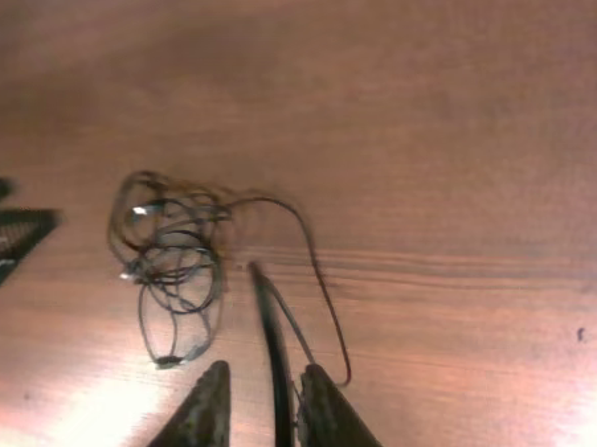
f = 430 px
Say the depth of the surface at 368,299. Answer in m. Leave out the unit. 0.406
the depth at the surface at 387,431? Answer in m. Leave out the unit. 0.412
If I'm looking through this camera, how far away is the surface at 596,28? Answer in m. Leave out the unit. 0.322
Depth of the surface at 204,251 from the viewer? Answer in m. Leave out the unit. 0.468
